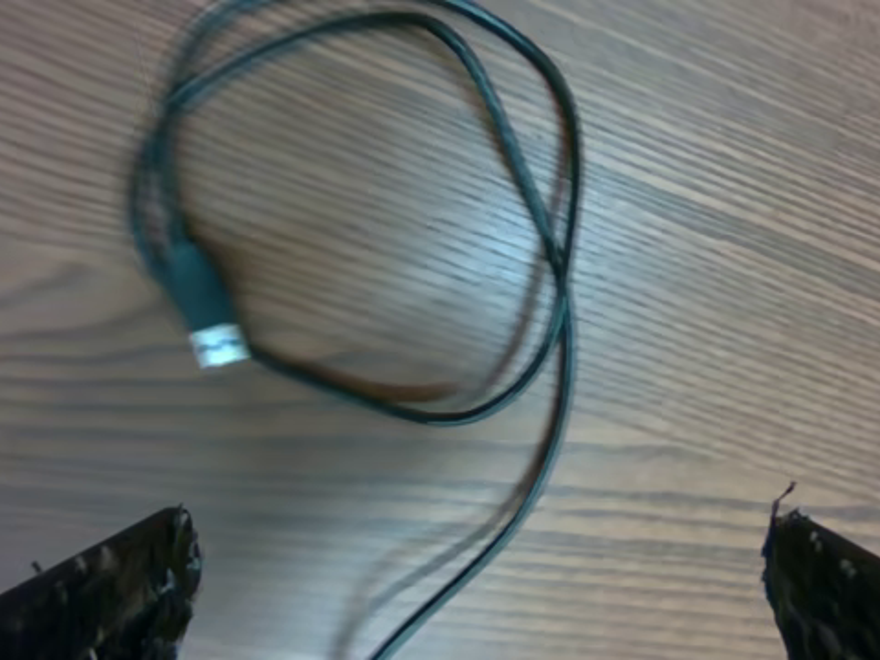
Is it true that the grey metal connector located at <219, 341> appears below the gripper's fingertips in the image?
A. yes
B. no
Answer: B
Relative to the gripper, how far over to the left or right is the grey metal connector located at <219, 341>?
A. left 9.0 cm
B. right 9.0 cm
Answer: A
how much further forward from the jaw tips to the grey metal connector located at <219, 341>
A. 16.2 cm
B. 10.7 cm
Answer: B
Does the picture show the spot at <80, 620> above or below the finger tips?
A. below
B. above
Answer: A
